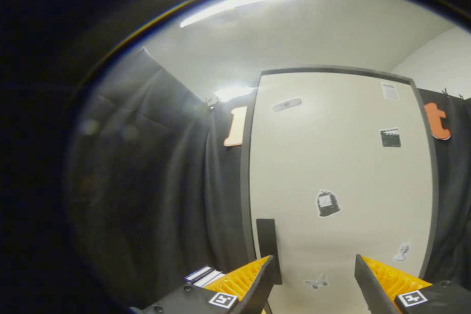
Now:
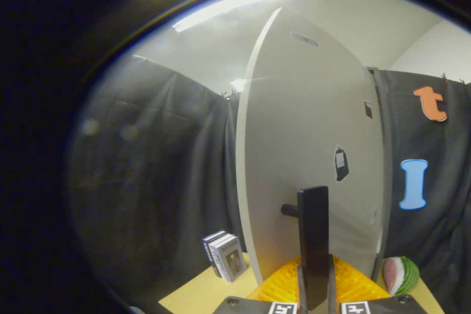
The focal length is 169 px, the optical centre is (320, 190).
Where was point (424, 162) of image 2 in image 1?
hidden
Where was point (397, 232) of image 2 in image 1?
hidden
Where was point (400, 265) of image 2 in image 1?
hidden
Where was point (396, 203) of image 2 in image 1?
hidden
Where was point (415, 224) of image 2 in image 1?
hidden
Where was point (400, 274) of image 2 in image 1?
hidden
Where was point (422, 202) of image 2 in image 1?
hidden
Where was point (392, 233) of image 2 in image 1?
hidden
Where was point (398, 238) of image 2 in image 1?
hidden
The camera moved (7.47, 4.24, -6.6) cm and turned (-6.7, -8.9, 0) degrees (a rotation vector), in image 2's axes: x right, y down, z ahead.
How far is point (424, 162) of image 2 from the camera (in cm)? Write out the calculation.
Same point in image 1: hidden, so can't triangulate
Depth ≈ 69.3 cm
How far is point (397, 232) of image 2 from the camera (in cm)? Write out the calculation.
Same point in image 1: hidden, so can't triangulate
Depth ≈ 82.5 cm
